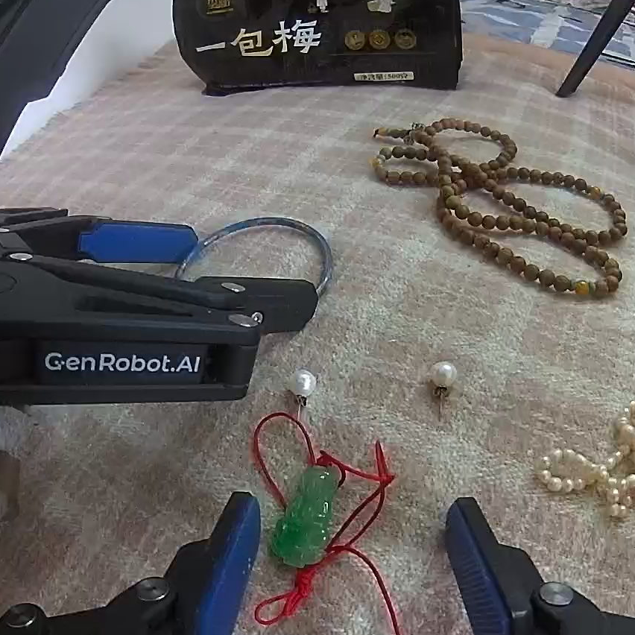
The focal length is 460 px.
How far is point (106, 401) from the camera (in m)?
0.088
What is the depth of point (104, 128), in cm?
33.2
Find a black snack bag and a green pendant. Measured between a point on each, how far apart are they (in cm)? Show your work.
Black snack bag: at (353, 1), depth ≈ 25.5 cm
Green pendant: at (299, 539), depth ≈ 12.2 cm
Gap in the image plane ≈ 33.0 cm
Depth gap = 25.5 − 12.2 = 13.3 cm
Distance = √(gap in the image plane² + depth gap²) = √(33.0² + 13.3²) = 35.6 cm
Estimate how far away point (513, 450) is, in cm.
13.4
